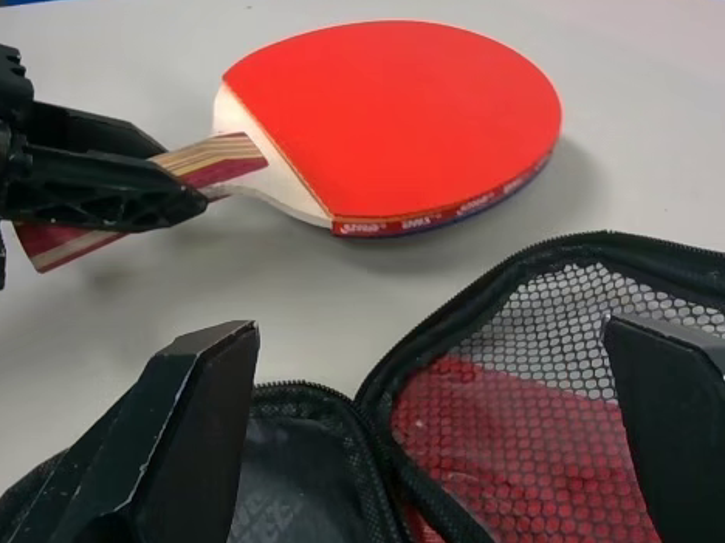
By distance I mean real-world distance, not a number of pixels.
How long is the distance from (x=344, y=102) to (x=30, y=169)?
5.82 inches

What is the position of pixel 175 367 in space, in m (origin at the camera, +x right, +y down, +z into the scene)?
(-0.023, 0.012, 0.075)

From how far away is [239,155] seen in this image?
0.844ft

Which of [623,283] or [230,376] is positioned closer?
[230,376]

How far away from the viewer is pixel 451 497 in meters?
0.166

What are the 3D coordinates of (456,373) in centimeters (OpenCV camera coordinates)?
(3.1, 3.4, 20.3)

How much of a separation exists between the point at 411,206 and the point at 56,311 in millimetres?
147

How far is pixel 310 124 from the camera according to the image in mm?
278

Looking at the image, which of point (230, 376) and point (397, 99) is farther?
point (397, 99)

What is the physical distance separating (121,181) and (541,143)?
17.2cm

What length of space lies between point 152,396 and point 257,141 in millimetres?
214

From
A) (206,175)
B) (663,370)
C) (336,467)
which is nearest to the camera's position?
(663,370)

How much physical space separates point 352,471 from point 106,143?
171 mm

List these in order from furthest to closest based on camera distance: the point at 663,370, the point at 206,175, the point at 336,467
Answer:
the point at 206,175, the point at 336,467, the point at 663,370

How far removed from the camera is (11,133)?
188 millimetres

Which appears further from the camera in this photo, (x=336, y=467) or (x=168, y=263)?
(x=168, y=263)

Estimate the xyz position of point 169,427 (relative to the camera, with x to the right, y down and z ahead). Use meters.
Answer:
(-0.021, 0.017, 0.066)

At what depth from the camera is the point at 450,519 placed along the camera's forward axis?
160 millimetres

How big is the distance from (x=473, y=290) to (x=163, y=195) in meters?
0.118

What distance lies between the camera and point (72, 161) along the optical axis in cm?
20.0

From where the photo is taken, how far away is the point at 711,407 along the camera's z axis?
0.234 ft

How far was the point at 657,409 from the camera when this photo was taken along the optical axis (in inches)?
3.31

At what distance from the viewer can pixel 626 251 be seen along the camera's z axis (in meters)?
0.183
